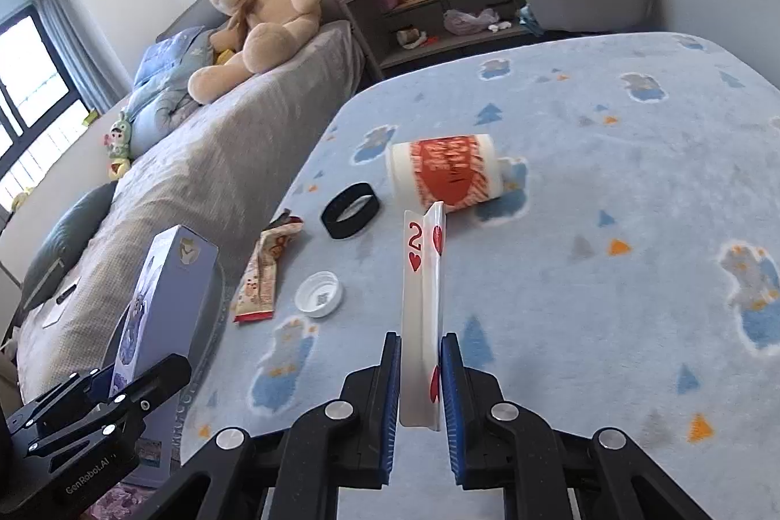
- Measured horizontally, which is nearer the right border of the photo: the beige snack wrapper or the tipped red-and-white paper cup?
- the tipped red-and-white paper cup
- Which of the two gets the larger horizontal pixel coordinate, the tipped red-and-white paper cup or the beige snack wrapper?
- the tipped red-and-white paper cup
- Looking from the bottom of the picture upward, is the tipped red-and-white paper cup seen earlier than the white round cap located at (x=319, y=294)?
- no
